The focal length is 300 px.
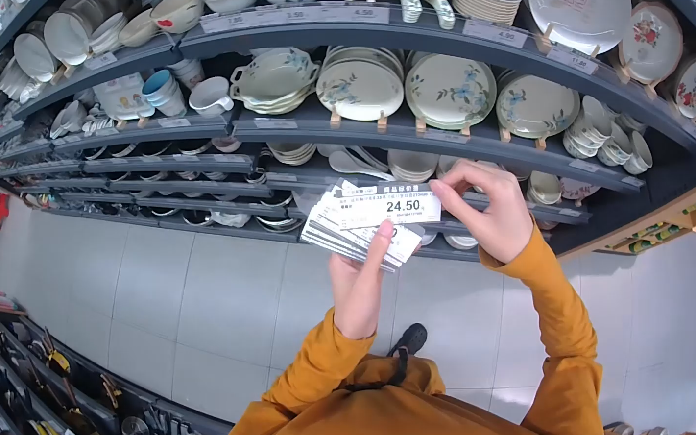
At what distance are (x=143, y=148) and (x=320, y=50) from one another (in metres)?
0.735

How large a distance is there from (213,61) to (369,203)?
81.0 centimetres

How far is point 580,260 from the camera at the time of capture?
1488 millimetres

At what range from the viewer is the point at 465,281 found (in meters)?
1.523

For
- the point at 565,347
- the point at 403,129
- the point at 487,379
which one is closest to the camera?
the point at 565,347

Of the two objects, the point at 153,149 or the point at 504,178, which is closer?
the point at 504,178

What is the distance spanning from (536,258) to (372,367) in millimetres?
433

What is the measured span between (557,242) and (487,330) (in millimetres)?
595

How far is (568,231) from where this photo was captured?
1.184 m

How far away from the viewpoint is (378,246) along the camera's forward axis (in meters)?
0.277

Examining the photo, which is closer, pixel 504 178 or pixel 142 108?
pixel 504 178

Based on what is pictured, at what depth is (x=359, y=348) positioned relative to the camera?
29.0cm

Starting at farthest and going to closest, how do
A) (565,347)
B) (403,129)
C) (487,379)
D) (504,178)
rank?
(487,379) > (403,129) > (565,347) > (504,178)

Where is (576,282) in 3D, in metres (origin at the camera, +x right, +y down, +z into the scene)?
(1.488, 0.388, 1.495)

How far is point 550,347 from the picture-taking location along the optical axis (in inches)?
12.46

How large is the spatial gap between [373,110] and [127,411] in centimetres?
198.7

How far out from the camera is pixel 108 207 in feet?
4.921

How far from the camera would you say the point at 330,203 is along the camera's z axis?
27.9cm

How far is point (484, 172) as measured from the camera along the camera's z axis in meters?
0.250

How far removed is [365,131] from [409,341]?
3.621 ft

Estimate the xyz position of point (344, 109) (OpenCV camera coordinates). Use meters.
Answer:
(-0.007, -0.239, 0.636)

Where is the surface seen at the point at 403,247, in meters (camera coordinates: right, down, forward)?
(0.055, 0.030, 0.295)

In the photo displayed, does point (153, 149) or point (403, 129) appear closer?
point (403, 129)
